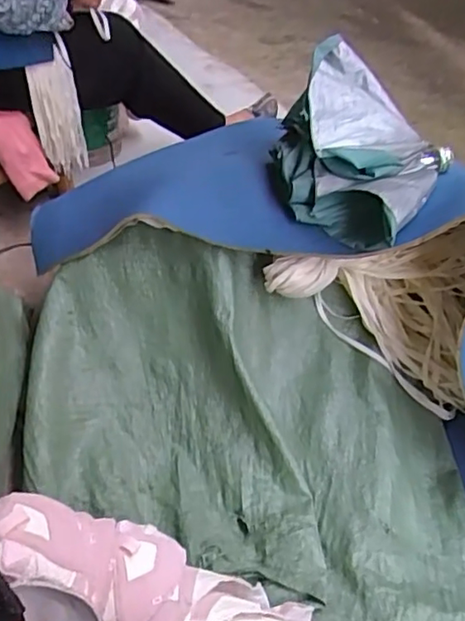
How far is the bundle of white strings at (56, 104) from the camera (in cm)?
115.9
